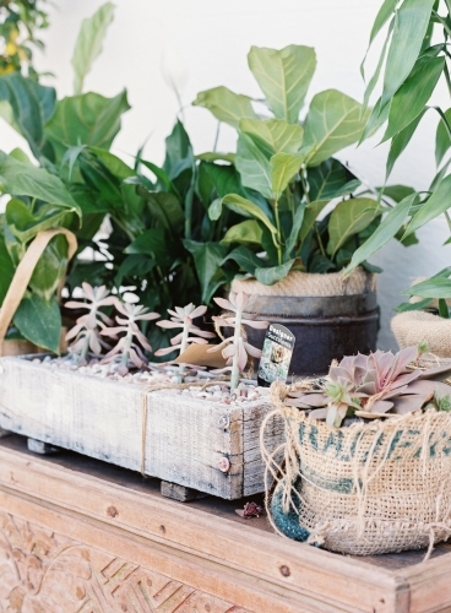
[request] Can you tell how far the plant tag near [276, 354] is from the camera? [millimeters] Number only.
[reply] 1777
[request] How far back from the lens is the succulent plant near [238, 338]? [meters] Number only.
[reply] 1.783
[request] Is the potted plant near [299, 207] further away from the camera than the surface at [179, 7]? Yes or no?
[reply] No
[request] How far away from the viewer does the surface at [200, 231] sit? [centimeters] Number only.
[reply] 212.9
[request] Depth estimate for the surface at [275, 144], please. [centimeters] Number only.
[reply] 190.2
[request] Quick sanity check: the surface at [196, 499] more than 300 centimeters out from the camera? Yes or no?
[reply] No
